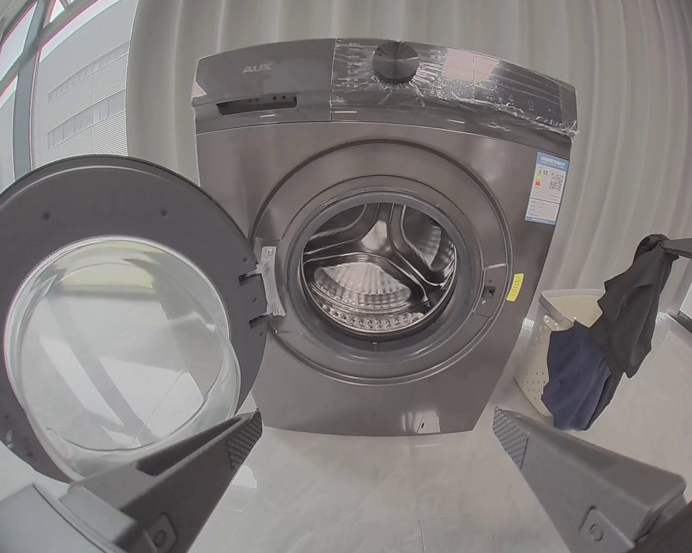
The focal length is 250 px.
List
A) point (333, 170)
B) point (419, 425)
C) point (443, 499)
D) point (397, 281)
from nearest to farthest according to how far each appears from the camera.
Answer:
point (333, 170)
point (443, 499)
point (419, 425)
point (397, 281)

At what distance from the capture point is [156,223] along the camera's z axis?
9.52 inches

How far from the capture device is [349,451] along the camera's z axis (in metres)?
0.563

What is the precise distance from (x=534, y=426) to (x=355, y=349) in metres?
0.423

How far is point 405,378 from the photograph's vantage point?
0.489 meters

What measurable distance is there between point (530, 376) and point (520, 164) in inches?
27.17

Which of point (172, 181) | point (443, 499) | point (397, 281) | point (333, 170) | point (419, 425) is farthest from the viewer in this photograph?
point (397, 281)

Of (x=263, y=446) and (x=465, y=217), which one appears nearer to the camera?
(x=465, y=217)

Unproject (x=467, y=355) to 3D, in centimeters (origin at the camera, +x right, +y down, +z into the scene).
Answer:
(24.3, 16.0, 45.0)

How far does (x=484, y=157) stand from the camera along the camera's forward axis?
30.0 cm

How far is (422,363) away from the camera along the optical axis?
1.553ft

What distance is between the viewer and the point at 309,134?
313mm

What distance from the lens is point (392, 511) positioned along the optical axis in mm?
411

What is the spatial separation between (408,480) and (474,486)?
0.550 feet

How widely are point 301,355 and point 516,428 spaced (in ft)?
1.522

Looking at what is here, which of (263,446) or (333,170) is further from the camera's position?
(263,446)

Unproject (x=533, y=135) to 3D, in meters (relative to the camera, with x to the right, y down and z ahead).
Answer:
(0.267, -0.211, 0.274)

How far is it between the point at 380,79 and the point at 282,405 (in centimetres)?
67.0

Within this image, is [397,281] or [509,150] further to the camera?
[397,281]

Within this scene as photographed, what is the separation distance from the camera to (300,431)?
611 millimetres

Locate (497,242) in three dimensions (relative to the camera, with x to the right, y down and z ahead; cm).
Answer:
(24.1, -5.7, 35.6)

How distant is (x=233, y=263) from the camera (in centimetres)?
33.3

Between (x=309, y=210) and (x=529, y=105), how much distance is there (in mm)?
357
